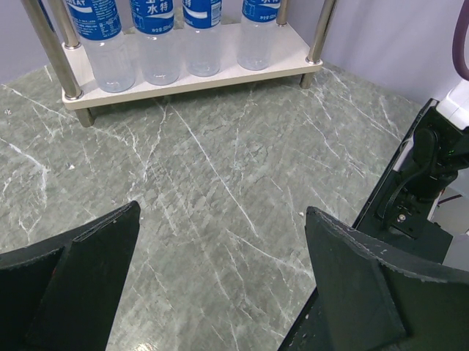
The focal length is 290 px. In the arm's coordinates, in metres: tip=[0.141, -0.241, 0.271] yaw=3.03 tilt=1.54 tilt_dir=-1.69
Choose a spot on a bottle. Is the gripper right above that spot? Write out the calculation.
Bottle: at (95, 17)
Where the gripper would land: (210, 319)
Gap right in the picture ≈ -0.183 m
Gap up in the picture ≈ 0.335 m
Picture right, in the arm's axes = (cos(yaw), sin(yaw)) = (cos(3.03), sin(3.03)) = (-0.994, 0.111)
Picture up, in the arm's axes = (-sin(yaw), cos(yaw)) = (-0.111, -0.994)
Move = gap right * picture right + gap up * picture up = -0.183 * (-0.994, 0.111) + 0.335 * (-0.111, -0.994) = (0.145, -0.353) m
Goal = tip + move = (0.141, -0.241) + (0.145, -0.353) = (0.286, -0.594) m
Distance to move = sqrt(0.145^2 + (-0.353)^2) = 0.382 m
Lined up (within 0.02 m)? 0.382 >= 0.02, so no
